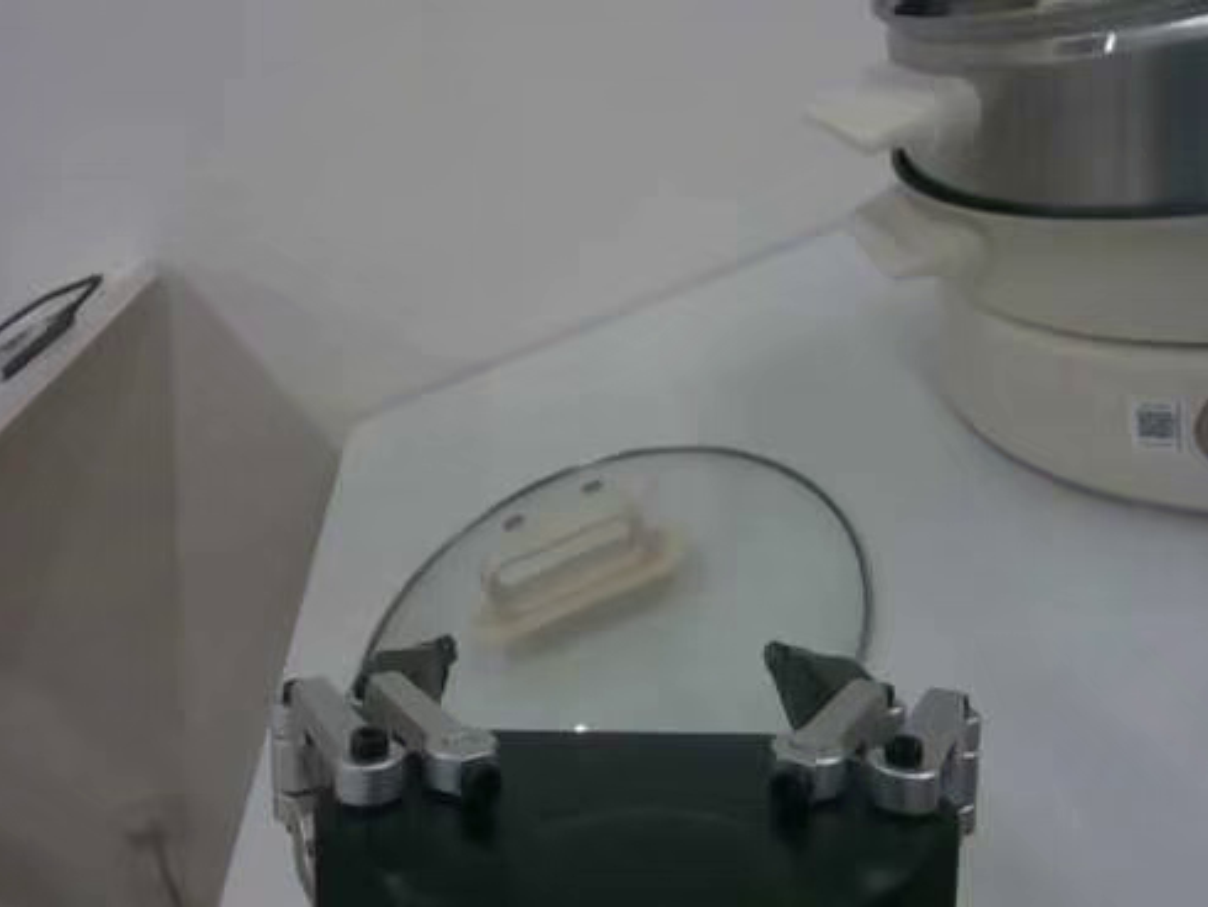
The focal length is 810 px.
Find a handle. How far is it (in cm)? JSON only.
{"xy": [901, 109], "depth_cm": 31.5}
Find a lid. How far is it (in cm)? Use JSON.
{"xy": [674, 555], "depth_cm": 40.2}
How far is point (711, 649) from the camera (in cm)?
39.0
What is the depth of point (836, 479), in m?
0.456
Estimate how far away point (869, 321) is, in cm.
57.0
